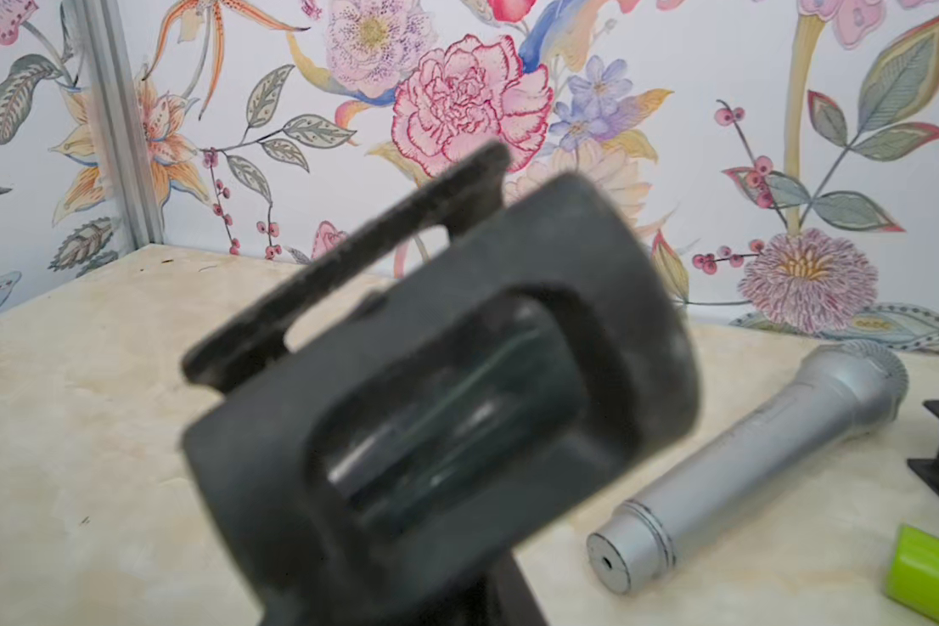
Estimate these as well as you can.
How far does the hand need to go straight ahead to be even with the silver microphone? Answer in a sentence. In the gripper's forward direction, the gap from the tips to the silver microphone measures 6.0 inches.
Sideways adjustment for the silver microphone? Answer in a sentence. The horizontal offset in the image from the tool tip to the silver microphone is 7.0 inches right.
